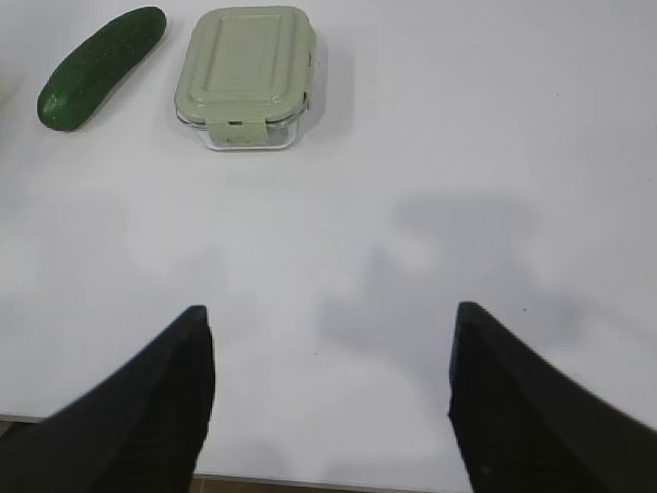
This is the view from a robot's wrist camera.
(1) Could you check which is nearer to the camera, the point at column 445, row 150 or the point at column 435, row 385? Tell me briefly.
Solution: The point at column 435, row 385 is closest.
(2) Checking: how far is the lunch box located at column 245, row 74 from my camera right now? Tell me briefly.
Solution: Close to 421 millimetres.
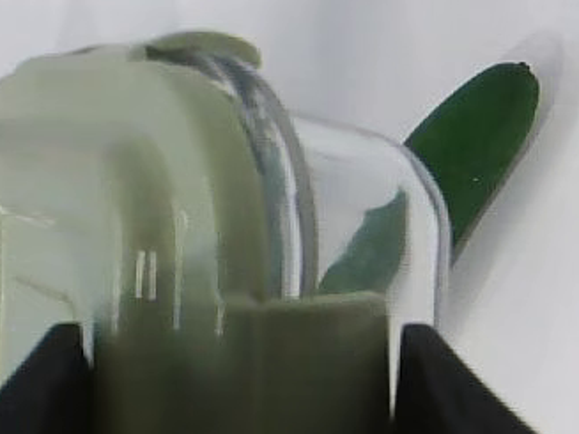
(3) Could you check which is nearer to the camera, the point at column 55, row 183 or the lunch box located at column 192, row 323? Tell me briefly.
Solution: The lunch box located at column 192, row 323 is closest.
(4) Checking: how far is the point at column 503, row 105 from my camera right now? Tell me briefly.
Solution: Close to 347 millimetres.
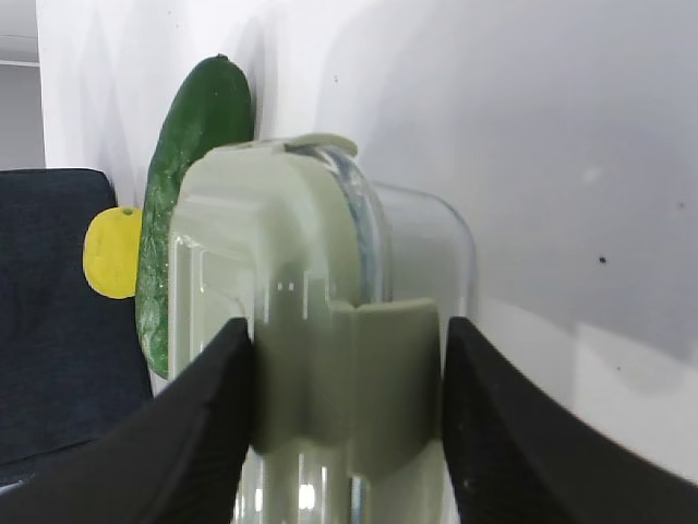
(5) Could you check which is nearer to the camera, the lunch box located at column 316, row 328 or the cucumber located at column 167, row 170? Tell me briefly.
Solution: The lunch box is closest.
(6) Checking: how far is the point at column 130, row 312 from my camera right now? Tell me briefly.
Solution: Close to 439 millimetres.
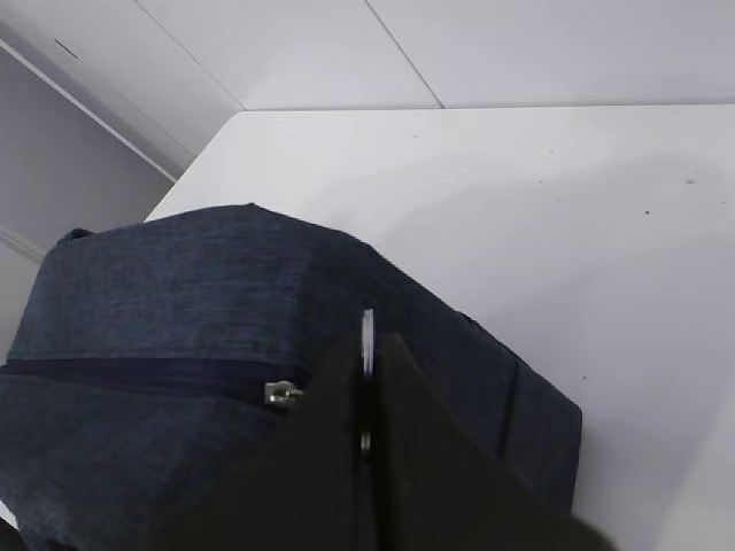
(7) Could you check which is nearer to the camera, the pale wall located at column 287, row 57 or the point at column 675, row 404? Tell me briefly.
Solution: The point at column 675, row 404 is closest.
(8) Checking: how far is the point at column 298, row 92 from my camera right now? Tell me briefly.
Solution: Close to 679 millimetres.
